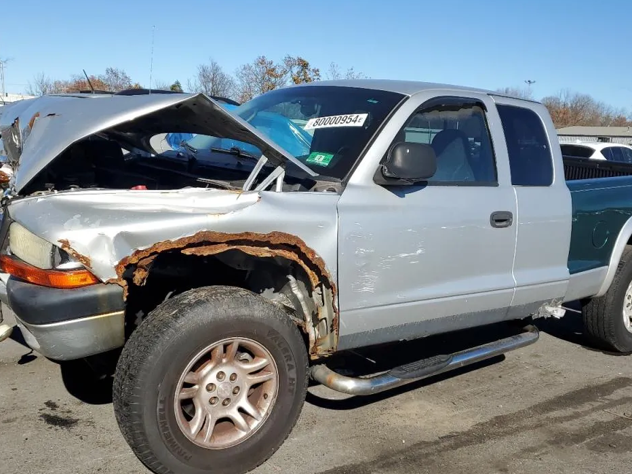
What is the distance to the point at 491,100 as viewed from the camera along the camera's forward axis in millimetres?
4503

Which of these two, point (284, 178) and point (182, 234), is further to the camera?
point (284, 178)

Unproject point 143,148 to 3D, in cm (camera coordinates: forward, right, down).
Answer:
(470, -116, -59)

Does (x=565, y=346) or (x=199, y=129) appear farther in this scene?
(x=565, y=346)

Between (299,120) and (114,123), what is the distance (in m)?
1.42

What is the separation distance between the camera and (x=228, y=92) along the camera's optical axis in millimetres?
22348

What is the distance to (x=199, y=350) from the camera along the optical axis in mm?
3199

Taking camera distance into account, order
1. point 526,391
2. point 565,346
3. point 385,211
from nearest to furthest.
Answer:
point 385,211 → point 526,391 → point 565,346

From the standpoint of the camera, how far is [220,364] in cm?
333

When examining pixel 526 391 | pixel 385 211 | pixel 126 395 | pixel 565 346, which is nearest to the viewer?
pixel 126 395

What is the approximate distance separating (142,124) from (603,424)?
3340 millimetres

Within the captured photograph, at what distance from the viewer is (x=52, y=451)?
11.9 feet

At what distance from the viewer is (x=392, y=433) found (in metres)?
4.04

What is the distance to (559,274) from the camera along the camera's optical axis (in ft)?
15.6

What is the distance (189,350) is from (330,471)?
1.04 metres

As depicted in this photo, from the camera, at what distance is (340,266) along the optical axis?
11.7ft

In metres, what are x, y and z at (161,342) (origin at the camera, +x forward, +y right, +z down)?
(3.09, -0.69, 0.47)

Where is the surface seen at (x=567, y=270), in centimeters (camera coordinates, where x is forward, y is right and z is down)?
(484, 178, 23)

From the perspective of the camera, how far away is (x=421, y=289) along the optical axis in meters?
3.95

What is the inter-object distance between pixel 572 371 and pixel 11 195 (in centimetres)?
414

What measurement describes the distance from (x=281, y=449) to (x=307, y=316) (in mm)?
772

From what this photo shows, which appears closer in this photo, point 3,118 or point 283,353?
point 283,353

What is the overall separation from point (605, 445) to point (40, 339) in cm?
317
